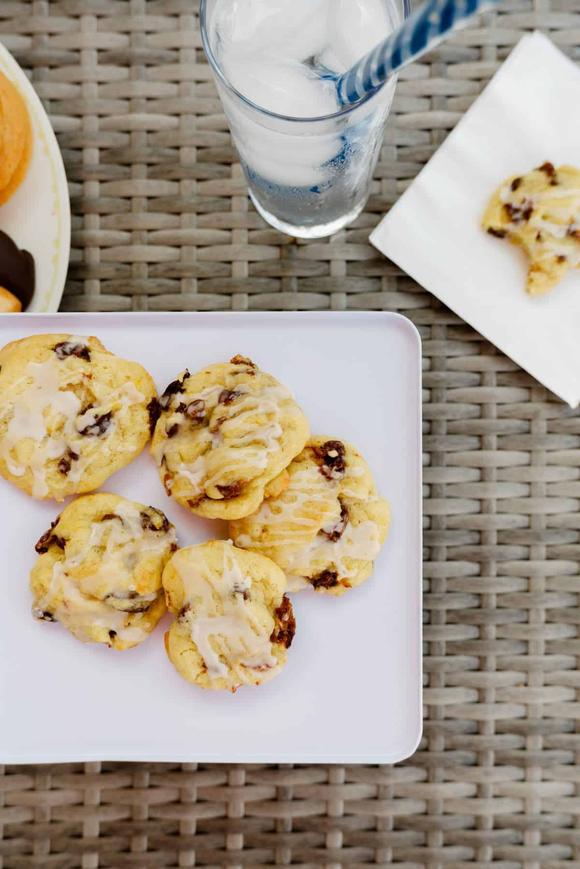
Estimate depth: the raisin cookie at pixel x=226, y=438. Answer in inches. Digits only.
16.7

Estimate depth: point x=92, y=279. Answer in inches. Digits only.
20.5

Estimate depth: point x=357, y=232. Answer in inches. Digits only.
20.4

